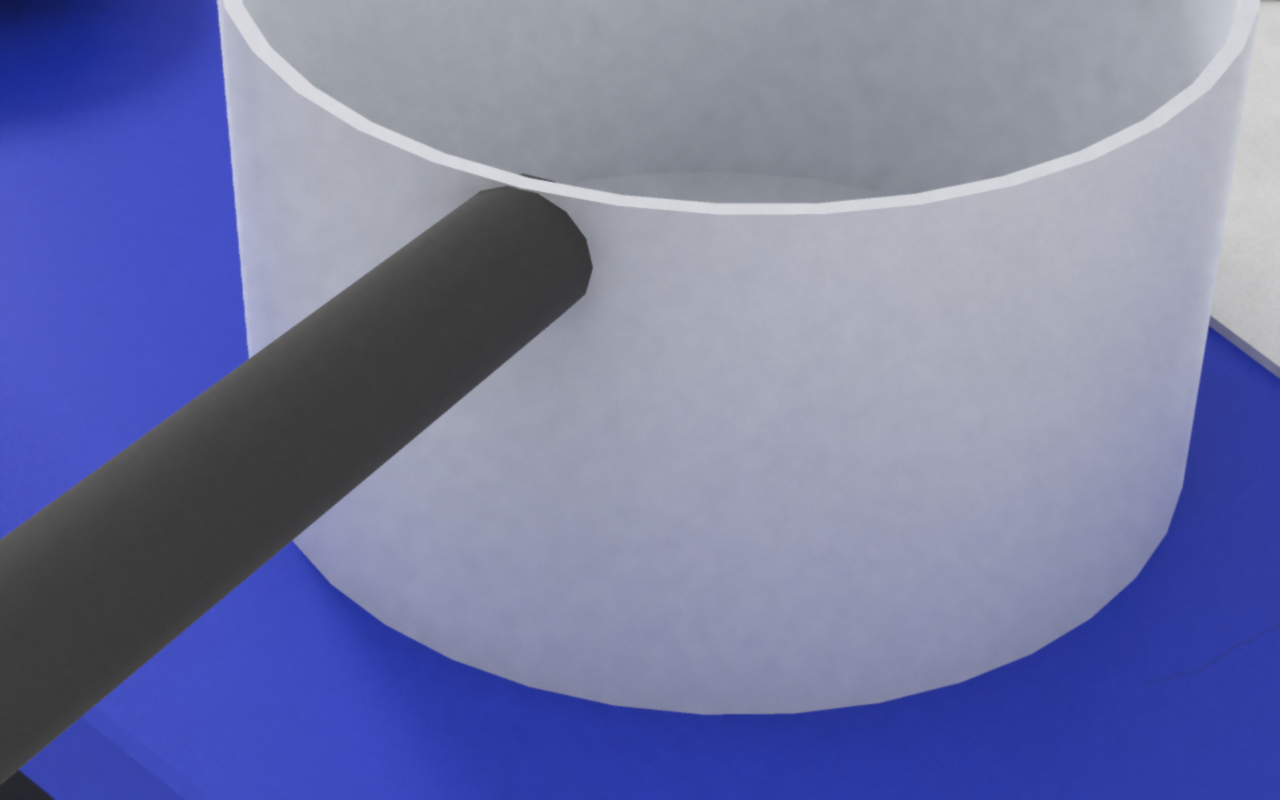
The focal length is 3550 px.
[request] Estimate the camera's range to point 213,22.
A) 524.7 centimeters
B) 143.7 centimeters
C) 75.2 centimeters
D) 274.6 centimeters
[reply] C) 75.2 centimeters
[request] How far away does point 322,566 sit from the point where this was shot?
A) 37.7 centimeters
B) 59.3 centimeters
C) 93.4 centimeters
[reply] B) 59.3 centimeters
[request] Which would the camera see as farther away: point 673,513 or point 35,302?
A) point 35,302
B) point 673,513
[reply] A) point 35,302
